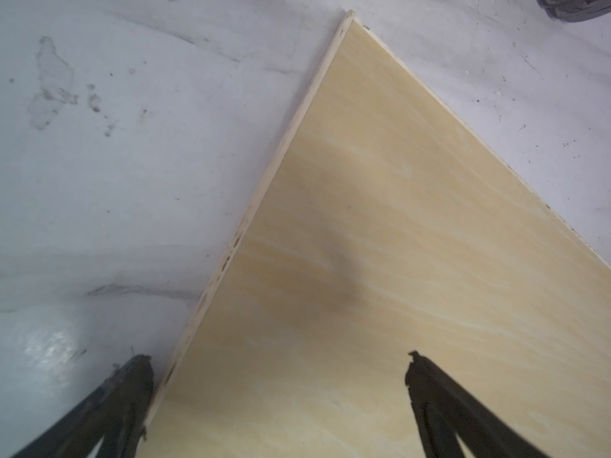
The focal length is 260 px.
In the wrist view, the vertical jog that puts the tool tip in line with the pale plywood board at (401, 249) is 2 cm up.
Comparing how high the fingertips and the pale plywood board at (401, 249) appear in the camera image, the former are lower.
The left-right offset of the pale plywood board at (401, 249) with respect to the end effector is 6 cm to the right.
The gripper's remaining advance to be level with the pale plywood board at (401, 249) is 5 cm.
